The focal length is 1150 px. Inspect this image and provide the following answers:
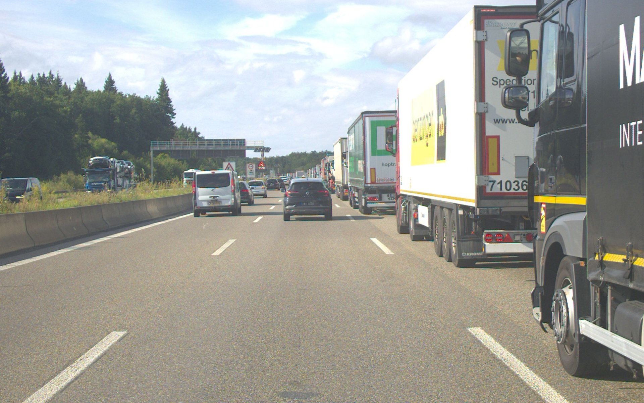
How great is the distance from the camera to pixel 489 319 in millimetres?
12406

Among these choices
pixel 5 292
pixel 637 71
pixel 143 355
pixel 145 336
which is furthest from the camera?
pixel 5 292

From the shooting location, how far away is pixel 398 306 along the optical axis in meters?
13.7

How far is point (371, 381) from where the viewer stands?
28.8 ft

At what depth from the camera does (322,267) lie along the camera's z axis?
1938cm

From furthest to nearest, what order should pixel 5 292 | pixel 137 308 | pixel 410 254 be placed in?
pixel 410 254
pixel 5 292
pixel 137 308

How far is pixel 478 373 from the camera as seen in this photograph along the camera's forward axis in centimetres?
900

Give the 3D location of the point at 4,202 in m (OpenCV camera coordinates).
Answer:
(-7.34, 0.12, 26.77)

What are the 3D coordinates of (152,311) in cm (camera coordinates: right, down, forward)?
(-192, 130, 1321)

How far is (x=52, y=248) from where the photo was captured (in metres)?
25.8

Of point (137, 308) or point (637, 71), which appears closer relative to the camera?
point (637, 71)

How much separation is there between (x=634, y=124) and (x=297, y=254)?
1659 cm

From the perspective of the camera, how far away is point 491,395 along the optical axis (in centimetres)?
816

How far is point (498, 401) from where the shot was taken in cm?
787

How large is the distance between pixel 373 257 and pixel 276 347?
11.7 m

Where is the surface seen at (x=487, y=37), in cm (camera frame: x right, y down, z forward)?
(239, -227, 1640)

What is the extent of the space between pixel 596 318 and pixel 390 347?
278 cm

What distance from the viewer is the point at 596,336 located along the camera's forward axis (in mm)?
7970

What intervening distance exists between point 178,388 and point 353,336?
9.66ft

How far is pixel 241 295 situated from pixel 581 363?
23.1 feet

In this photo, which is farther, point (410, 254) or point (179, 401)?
point (410, 254)

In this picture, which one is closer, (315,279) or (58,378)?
(58,378)

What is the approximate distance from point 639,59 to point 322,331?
5.40m
